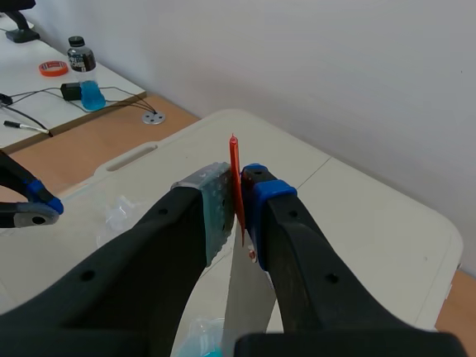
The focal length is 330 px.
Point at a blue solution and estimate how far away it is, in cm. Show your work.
Pixel: (92, 99)
Opposite edges: (88, 81), (95, 110)
Apparent size = √((95 - 88)² + (110 - 81)²) = 30 px
True size ≈ 9.1 cm
Depth = focal length × true size / apparent size = 330 × 9.1 / 30 = 100.1 cm
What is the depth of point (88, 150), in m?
0.915
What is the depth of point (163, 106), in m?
1.114
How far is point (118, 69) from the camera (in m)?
1.233
